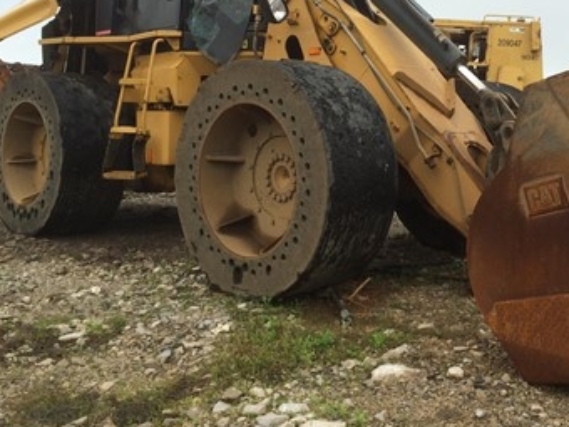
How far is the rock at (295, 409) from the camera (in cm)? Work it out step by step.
Edges: (278, 407), (309, 410)
Physical size: about 11.5 cm
Size in pixels = sqrt((309 - 278)^2 + (410 - 407)^2) = 31 px
Focal length: about 750 px
Depth = focal length * physical size / size in pixels = 750 * 11.5 / 31 = 278.2 cm
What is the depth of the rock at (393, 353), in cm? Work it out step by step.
Edges: (379, 359), (410, 347)
Physical size: about 14.3 cm
Size in pixels = sqrt((410 - 379)^2 + (359 - 347)^2) = 33 px
Depth = focal length * physical size / size in pixels = 750 * 14.3 / 33 = 325.0 cm
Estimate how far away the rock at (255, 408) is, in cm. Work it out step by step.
Edges: (241, 411), (269, 403)
Physical size: about 10.9 cm
Size in pixels = sqrt((269 - 241)^2 + (411 - 403)^2) = 29 px
Depth = focal length * physical size / size in pixels = 750 * 10.9 / 29 = 281.9 cm
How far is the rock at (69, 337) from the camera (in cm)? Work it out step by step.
Edges: (58, 338), (84, 334)
Physical size: about 13.4 cm
Size in pixels = sqrt((84 - 58)^2 + (338 - 334)^2) = 26 px
Depth = focal length * physical size / size in pixels = 750 * 13.4 / 26 = 386.5 cm
